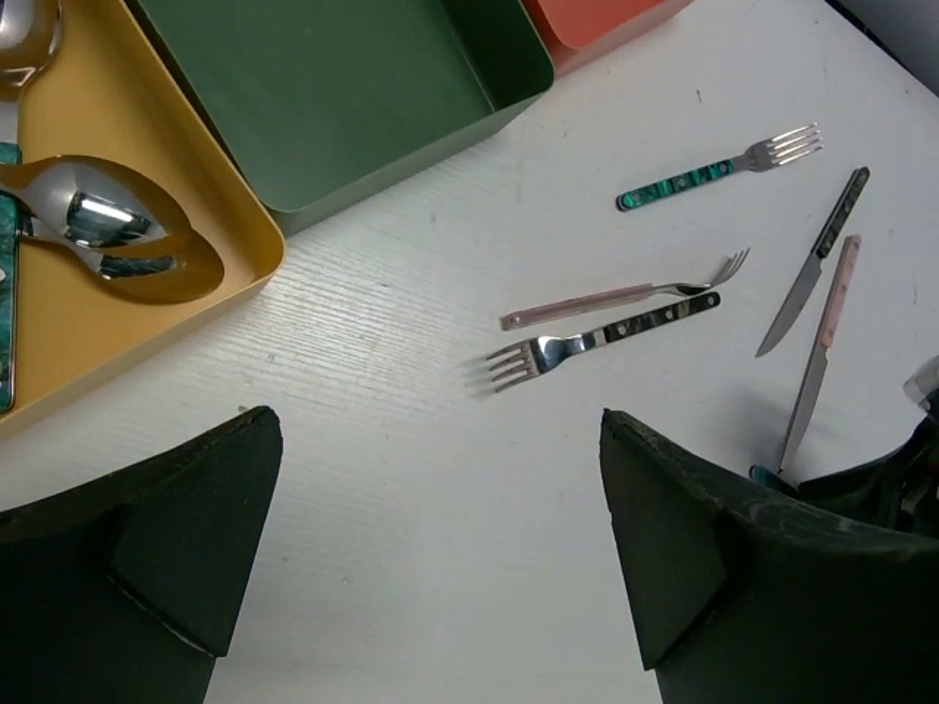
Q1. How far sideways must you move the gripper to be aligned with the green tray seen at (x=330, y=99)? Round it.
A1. left 0.07 metres

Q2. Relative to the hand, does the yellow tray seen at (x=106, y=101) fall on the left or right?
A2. left

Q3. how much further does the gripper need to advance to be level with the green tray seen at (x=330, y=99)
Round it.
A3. 0.23 metres

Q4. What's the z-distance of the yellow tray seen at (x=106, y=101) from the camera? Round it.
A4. 0.27 metres

